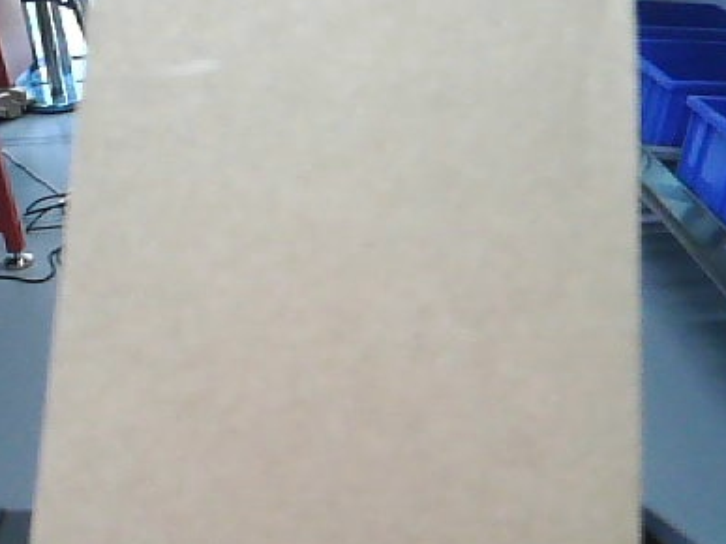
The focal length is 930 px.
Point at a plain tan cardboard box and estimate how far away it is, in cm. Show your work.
Position in the image: (344, 362)
Endpoints: (53, 343), (638, 343)
Span in the image = 638 - 53 = 585 px
Real span: about 4.8 cm
Depth = focal length * real span / span in the image = 930 * 4.8 / 585 = 7.6 cm
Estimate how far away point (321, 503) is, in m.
0.074
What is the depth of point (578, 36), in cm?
8.0
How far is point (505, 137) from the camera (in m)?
0.079
